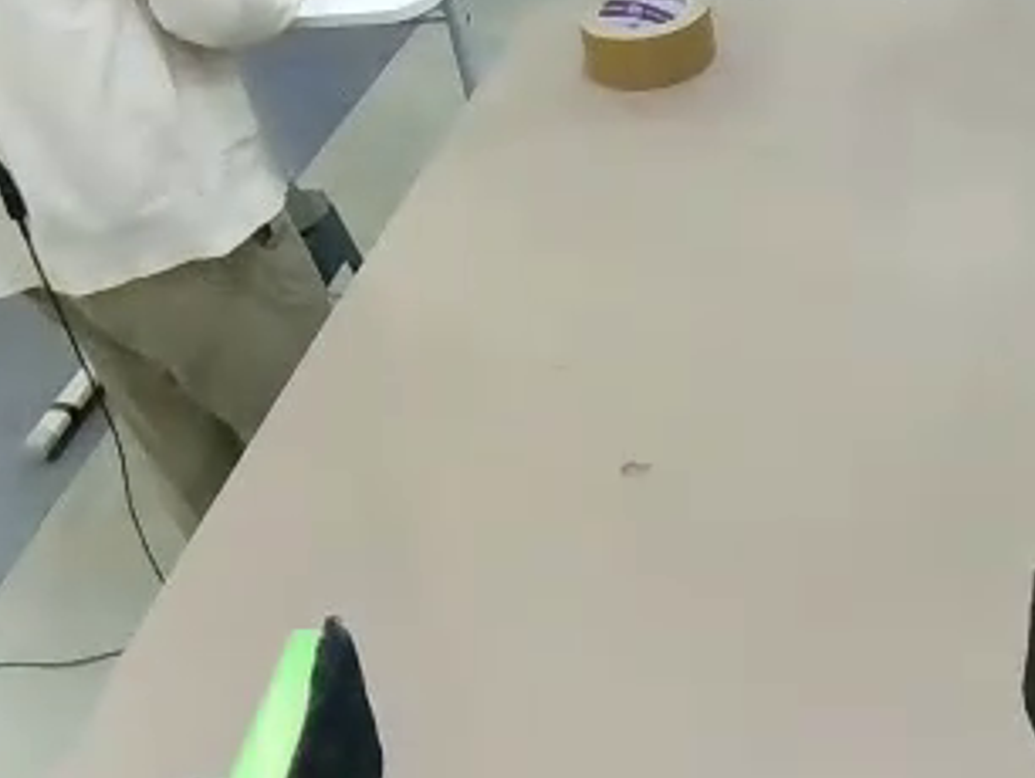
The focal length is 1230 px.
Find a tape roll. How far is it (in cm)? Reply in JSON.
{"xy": [654, 32], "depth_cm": 95.2}
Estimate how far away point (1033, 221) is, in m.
0.772
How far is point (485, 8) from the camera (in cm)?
316.8
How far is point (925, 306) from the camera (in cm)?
72.7
